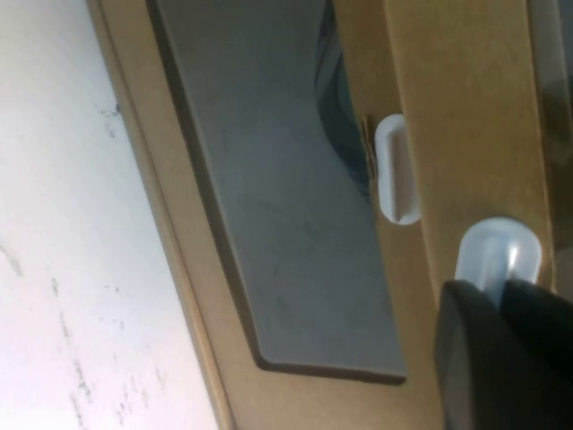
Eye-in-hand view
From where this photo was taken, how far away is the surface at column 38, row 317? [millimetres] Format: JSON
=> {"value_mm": 199}
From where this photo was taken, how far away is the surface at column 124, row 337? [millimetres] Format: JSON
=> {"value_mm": 232}
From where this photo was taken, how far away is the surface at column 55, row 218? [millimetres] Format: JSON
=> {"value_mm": 207}
